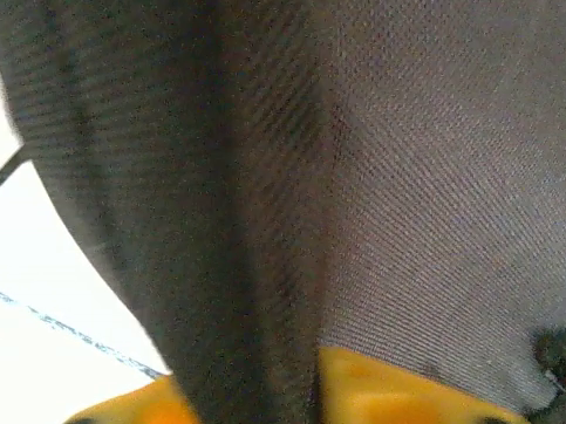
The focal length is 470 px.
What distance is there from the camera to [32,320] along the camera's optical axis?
149 mm

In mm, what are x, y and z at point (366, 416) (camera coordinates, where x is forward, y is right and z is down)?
(69, 12, 30)

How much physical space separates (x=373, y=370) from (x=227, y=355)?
0.028m

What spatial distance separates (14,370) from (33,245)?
4.4 centimetres

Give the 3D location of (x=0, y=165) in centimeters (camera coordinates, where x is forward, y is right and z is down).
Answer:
(13.1, -8.1, -1.3)

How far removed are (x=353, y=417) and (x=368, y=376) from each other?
0.040ft

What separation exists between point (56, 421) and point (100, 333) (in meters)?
0.036

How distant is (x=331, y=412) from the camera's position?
0.067 m

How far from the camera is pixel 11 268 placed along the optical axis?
0.463 ft

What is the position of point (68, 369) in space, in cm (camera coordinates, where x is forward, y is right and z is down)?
(16.2, -7.5, 5.5)

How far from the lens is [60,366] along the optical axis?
0.159 m

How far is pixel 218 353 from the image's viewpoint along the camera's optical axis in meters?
0.065

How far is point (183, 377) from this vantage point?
0.217 feet

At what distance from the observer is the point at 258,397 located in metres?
0.064

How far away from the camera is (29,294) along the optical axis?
14.6 cm

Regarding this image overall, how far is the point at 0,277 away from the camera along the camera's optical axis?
0.140m
